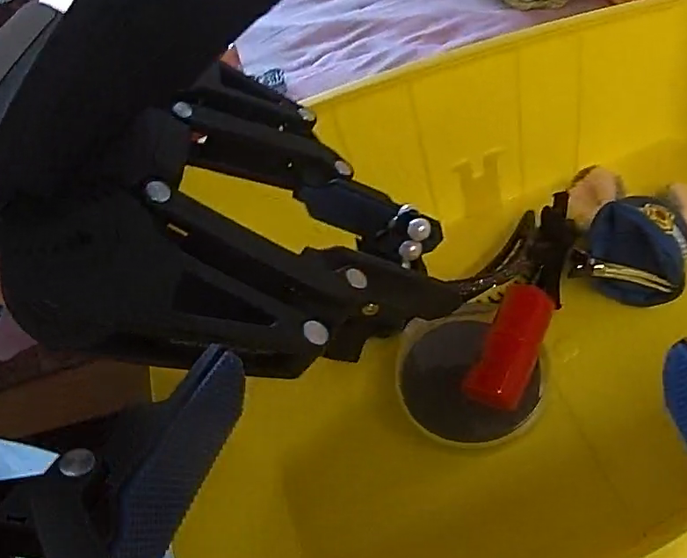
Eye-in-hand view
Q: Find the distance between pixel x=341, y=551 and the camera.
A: 24.2 cm.
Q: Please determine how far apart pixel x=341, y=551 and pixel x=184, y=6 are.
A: 24.3 cm.
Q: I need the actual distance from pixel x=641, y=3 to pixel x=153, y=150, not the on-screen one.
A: 25.9 cm.
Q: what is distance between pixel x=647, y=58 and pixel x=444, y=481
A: 26.4 cm.
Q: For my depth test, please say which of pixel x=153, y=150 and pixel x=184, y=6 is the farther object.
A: Pixel x=153, y=150.
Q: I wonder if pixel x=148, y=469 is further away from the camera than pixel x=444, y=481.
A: No.
